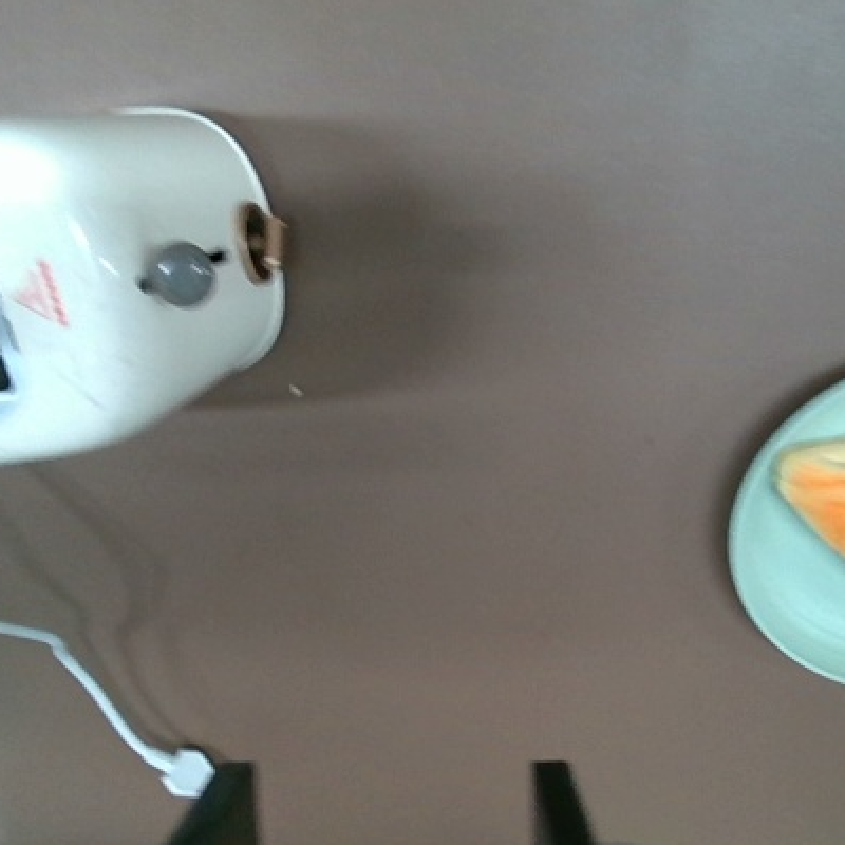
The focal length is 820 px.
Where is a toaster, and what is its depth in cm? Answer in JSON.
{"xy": [119, 235], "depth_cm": 29.6}
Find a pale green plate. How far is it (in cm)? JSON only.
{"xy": [805, 598], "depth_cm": 46.3}
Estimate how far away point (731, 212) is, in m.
0.394
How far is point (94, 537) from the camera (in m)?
0.539
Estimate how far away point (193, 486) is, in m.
0.510
